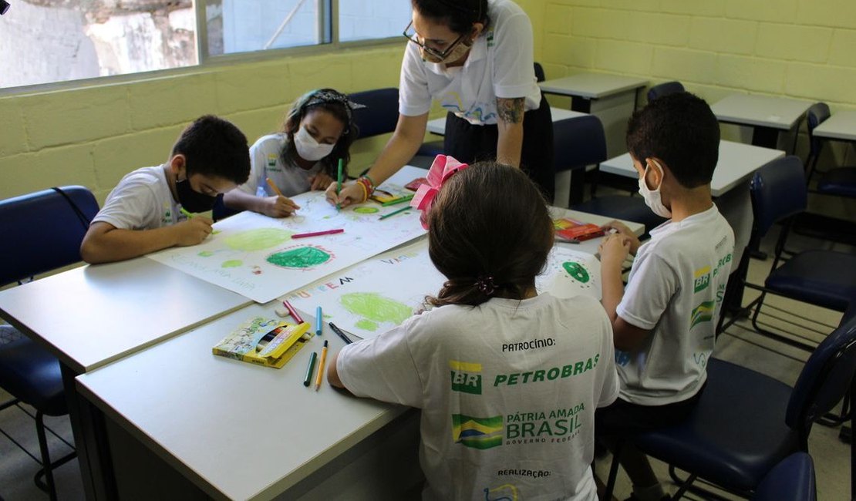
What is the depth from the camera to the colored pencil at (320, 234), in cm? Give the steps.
Edges: (291, 237), (344, 230)
True size across the view ≈ 14.5 cm
Size in pixels = √((344 − 291)² + (237 − 230)²) = 53 px
Focal length ≈ 680 px
Depth = focal length × true size / size in pixels = 680 × 14.5 / 53 = 186.0 cm
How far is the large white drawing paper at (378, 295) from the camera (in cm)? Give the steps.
Edges: (296, 308), (426, 248)
True size across the view ≈ 31.7 cm
Size in pixels = √((426 − 296)² + (308 − 248)²) = 143 px
Depth = focal length × true size / size in pixels = 680 × 31.7 / 143 = 150.7 cm
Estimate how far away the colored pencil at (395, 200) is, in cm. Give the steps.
Edges: (381, 204), (413, 197)
True size across the view ≈ 10.1 cm
Size in pixels = √((413 − 381)² + (204 − 197)²) = 33 px
Depth = focal length × true size / size in pixels = 680 × 10.1 / 33 = 208.1 cm
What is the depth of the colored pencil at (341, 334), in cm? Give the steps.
Edges: (328, 322), (351, 343)
True size across the view ≈ 6.1 cm
Size in pixels = √((351 − 328)² + (343 − 322)²) = 31 px
Depth = focal length × true size / size in pixels = 680 × 6.1 / 31 = 133.8 cm
